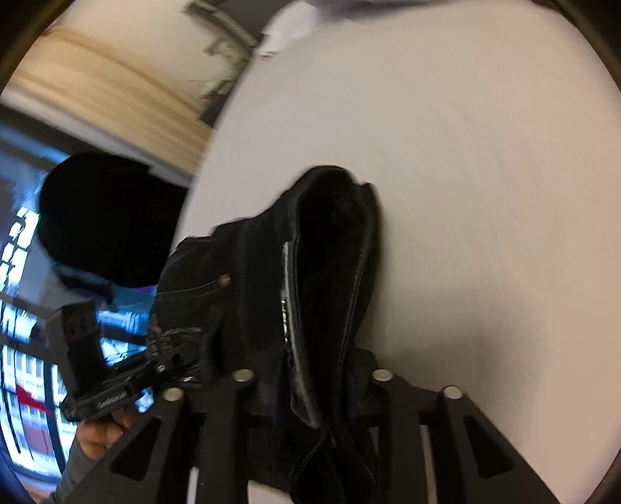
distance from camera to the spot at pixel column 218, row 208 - 35.8 centimeters
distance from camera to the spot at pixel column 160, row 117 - 108.1 centimeters
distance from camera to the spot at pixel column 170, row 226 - 88.5 centimeters
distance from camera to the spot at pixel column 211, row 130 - 139.7 centimeters
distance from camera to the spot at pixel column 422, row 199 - 17.1 centimeters
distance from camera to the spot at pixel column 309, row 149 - 27.1 centimeters
